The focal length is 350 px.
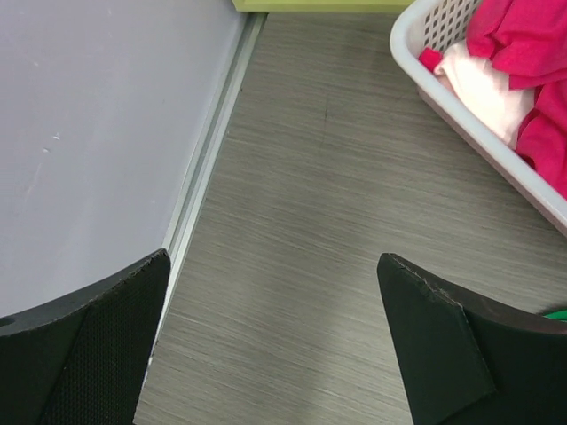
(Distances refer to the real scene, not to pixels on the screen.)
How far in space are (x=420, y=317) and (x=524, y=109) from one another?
30.9 cm

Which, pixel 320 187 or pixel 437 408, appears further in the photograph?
pixel 320 187

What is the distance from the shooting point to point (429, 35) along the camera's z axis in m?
0.339

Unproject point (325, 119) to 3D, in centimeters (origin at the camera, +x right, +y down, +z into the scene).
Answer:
(5.0, -11.3, 42.1)

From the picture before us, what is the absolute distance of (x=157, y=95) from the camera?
15.44 inches

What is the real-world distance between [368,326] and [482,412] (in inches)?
12.26

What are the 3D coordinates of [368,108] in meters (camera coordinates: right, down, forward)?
(0.101, -0.123, 0.412)

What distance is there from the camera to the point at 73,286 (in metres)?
0.355

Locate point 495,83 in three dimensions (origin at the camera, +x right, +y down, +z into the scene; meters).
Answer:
(0.201, -0.122, 0.326)

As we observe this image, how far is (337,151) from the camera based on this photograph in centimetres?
41.2

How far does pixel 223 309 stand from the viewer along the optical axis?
1.347 feet

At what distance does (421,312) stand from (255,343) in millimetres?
323

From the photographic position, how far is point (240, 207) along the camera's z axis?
42.6 centimetres

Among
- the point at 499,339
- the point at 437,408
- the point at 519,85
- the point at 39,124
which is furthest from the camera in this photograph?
the point at 519,85

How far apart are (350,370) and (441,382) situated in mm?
305

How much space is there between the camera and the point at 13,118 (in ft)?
0.844

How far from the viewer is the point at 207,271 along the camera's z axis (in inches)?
16.62

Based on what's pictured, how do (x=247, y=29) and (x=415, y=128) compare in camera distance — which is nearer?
(x=415, y=128)

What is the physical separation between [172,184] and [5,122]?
22.1 cm

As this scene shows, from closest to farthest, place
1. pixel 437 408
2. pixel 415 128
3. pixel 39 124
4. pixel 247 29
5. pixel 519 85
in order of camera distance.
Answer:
1. pixel 437 408
2. pixel 39 124
3. pixel 519 85
4. pixel 415 128
5. pixel 247 29

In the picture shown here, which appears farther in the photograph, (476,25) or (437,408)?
(476,25)

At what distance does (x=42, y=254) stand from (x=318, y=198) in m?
0.281

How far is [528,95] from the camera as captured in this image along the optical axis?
31.9 cm
